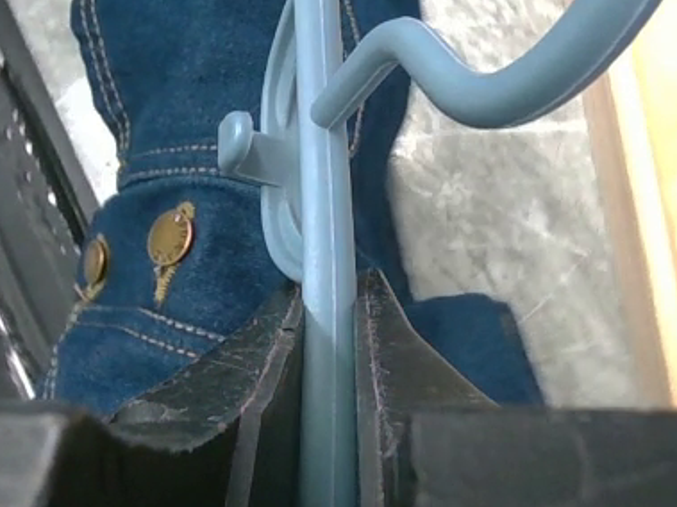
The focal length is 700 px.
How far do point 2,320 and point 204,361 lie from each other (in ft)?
1.328

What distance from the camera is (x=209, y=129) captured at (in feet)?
0.683

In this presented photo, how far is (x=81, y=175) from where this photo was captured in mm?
460

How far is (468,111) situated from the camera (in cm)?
8.6

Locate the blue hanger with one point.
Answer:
(561, 58)

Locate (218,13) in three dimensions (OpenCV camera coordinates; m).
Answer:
(-0.038, -0.075, 0.216)

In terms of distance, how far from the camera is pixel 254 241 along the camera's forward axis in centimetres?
20.2

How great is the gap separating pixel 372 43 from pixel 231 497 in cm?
7.3

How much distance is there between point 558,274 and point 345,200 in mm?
341

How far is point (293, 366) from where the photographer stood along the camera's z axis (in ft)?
0.351

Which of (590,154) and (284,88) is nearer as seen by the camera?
(284,88)

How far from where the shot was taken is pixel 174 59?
219 mm

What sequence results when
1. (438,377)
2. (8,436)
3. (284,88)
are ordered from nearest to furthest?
(8,436) < (438,377) < (284,88)

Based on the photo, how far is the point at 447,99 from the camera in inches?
3.52

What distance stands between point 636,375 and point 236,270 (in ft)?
1.063

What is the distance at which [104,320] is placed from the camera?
20.9 centimetres

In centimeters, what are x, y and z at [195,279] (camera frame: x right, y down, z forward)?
(-4.0, 0.7, 19.9)

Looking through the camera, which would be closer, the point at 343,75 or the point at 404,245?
the point at 343,75
